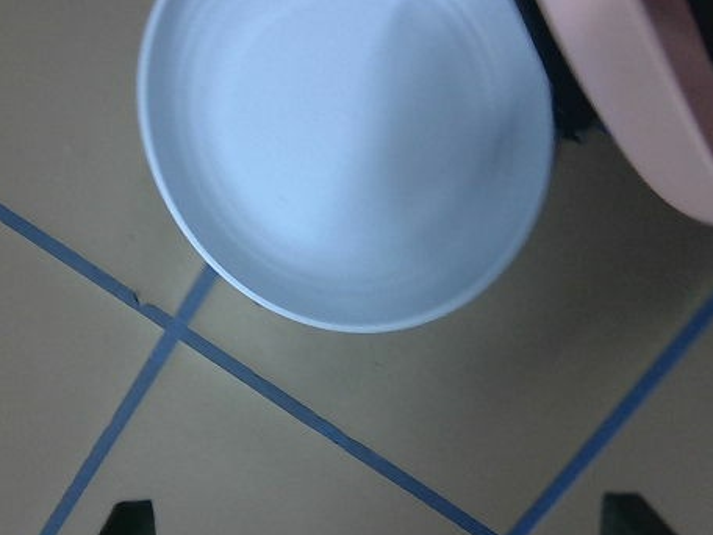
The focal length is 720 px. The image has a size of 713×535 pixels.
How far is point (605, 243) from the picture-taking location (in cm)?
40.4

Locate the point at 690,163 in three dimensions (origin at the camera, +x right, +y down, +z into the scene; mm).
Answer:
(100, -31, 222)

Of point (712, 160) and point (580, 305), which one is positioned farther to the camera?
point (580, 305)

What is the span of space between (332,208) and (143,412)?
0.607ft

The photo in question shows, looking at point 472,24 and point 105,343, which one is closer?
point 472,24

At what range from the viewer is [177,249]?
0.423 meters

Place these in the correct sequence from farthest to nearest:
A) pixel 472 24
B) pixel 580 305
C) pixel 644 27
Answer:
pixel 580 305
pixel 472 24
pixel 644 27

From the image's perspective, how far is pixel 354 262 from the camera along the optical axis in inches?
15.04

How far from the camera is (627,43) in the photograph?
0.203m

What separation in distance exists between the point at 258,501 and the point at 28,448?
15.4 centimetres

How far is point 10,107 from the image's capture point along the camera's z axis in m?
0.408

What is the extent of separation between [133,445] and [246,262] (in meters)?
0.176

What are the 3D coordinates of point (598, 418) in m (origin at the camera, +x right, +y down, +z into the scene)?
(0.140, 0.087, 0.431)

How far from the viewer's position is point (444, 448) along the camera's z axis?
44.3 cm

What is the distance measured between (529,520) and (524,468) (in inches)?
1.38

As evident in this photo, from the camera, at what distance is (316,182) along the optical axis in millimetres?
379

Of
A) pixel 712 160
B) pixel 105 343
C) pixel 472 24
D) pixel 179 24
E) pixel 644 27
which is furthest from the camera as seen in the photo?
pixel 105 343

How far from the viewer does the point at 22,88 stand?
40.4 centimetres

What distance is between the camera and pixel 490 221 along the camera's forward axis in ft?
1.198

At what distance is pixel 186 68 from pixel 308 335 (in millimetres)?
171

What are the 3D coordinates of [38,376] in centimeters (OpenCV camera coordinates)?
(-20.1, 6.9, 45.0)

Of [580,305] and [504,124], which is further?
[580,305]

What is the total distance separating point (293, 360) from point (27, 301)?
6.63 inches
